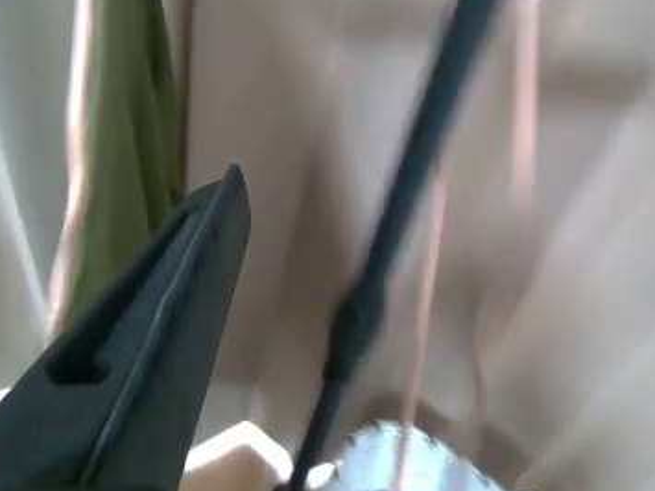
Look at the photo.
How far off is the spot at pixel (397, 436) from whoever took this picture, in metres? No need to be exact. It's 0.76 metres away.
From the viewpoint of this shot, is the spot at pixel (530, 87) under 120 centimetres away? Yes.
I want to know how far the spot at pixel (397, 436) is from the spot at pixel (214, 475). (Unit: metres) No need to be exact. Approximately 0.44 metres.
